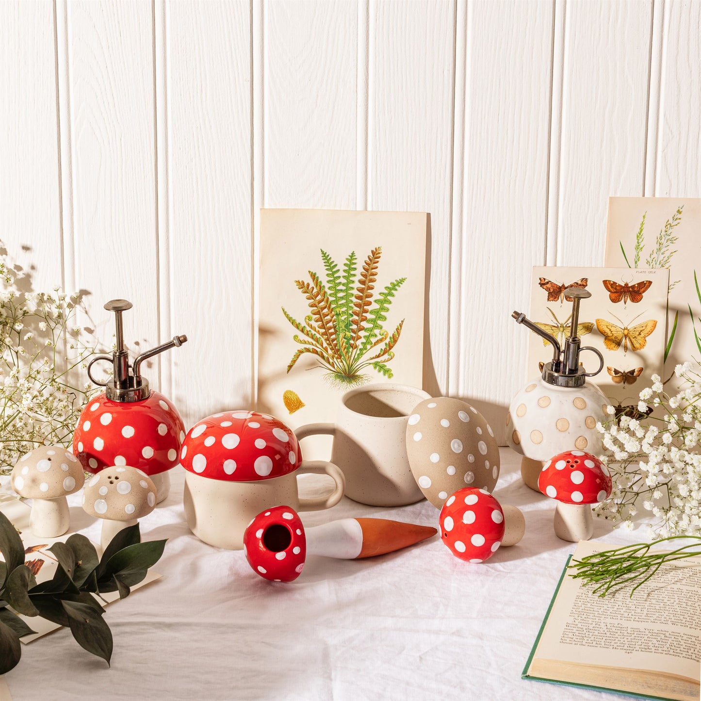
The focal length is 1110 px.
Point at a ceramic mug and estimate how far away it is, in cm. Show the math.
Location: (247, 501)
Opposite edges: (186, 516), (344, 479)
Span in pixels = sqrt((344 - 186)^2 + (516 - 479)^2) = 162 px
True span: about 13.9 cm
Distance = focal length * true span / span in pixels = 1110 * 13.9 / 162 = 95.2 cm
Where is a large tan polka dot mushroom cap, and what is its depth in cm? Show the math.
Location: (450, 448)
Opposite edges: (430, 399), (465, 485)
Span in pixels = sqrt((465 - 430)^2 + (485 - 399)^2) = 93 px
True span: about 8.2 cm
Distance = focal length * true span / span in pixels = 1110 * 8.2 / 93 = 97.9 cm
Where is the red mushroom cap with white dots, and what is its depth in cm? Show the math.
Location: (240, 447)
Opposite edges: (181, 447), (298, 447)
Span in pixels = 298 - 181 = 117 px
True span: about 9.9 cm
Distance = focal length * true span / span in pixels = 1110 * 9.9 / 117 = 93.9 cm
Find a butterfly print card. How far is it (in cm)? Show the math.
Location: (605, 323)
Opposite edges: (532, 283), (662, 355)
Span in pixels = sqrt((662 - 532)^2 + (355 - 283)^2) = 149 px
True span: about 15.0 cm
Distance = focal length * true span / span in pixels = 1110 * 15.0 / 149 = 111.7 cm
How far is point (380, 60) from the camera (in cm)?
106.8
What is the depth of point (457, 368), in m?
1.135
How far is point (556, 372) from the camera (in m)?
1.043
